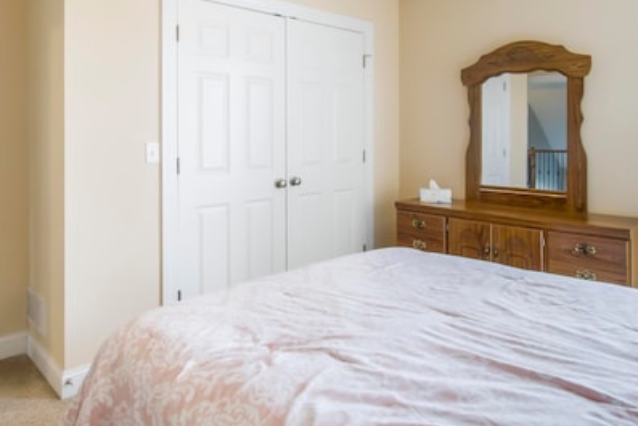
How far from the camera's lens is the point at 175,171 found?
3199mm

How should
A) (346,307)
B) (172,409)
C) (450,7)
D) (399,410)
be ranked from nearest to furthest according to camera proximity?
1. (399,410)
2. (172,409)
3. (346,307)
4. (450,7)

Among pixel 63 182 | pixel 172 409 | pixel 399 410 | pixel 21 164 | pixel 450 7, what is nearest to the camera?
pixel 399 410

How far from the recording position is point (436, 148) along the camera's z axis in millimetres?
4222

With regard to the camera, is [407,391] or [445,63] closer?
[407,391]

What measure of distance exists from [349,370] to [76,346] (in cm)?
212

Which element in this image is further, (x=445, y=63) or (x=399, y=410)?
(x=445, y=63)

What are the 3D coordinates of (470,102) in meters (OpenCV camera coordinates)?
(1.16, -0.85, 3.92)

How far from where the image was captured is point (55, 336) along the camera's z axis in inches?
116

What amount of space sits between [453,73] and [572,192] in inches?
52.5

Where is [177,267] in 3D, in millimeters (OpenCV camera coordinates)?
(-821, 321, 3235)

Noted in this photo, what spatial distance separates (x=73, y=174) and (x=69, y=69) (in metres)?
0.52

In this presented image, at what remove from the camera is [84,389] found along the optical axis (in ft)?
5.49

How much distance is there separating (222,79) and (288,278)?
173 cm

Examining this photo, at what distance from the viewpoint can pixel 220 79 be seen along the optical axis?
3.37 metres

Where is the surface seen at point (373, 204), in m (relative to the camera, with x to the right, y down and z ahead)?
(0.46, -0.07, 4.34)

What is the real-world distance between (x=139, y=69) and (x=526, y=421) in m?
2.74

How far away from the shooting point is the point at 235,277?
351 centimetres

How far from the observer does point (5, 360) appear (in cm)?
338

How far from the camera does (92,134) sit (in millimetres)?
2876

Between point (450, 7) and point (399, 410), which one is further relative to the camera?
point (450, 7)

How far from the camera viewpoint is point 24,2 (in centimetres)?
333

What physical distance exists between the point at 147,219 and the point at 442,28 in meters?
2.64
